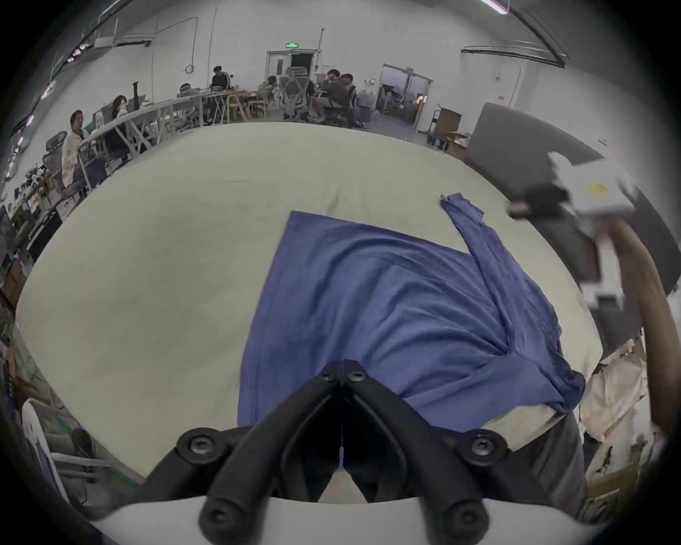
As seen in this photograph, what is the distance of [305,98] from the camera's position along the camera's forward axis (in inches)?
100.89

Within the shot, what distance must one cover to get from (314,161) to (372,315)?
51.6 centimetres

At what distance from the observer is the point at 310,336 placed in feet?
0.69

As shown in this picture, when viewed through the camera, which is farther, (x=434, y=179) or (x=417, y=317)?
(x=434, y=179)

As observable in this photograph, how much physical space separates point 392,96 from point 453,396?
786.1cm

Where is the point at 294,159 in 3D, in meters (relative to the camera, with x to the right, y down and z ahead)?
(-0.141, -0.345, 0.548)

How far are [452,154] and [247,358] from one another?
16.740 ft

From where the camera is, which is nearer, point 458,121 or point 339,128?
point 339,128

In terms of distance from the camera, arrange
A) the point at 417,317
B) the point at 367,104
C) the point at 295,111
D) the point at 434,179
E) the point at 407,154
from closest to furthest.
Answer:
the point at 417,317 → the point at 434,179 → the point at 407,154 → the point at 295,111 → the point at 367,104

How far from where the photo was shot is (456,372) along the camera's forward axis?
0.20 m

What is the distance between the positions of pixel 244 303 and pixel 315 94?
425.8cm

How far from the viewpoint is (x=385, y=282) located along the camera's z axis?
0.911 ft

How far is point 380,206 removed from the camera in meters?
0.42

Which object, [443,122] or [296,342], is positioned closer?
[296,342]

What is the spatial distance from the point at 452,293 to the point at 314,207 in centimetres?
28.9

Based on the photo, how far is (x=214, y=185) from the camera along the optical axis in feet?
1.29

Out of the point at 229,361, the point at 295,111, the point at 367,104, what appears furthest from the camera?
the point at 367,104

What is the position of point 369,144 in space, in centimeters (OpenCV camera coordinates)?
(14.0, -61.0, 83.6)

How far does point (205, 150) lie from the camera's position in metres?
0.57

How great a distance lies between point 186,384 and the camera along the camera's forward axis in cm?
14.7

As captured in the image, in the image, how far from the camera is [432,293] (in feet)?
0.91

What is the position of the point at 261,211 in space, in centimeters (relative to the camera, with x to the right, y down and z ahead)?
(-14.5, -11.3, 34.7)

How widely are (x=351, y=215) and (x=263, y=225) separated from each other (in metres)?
0.16
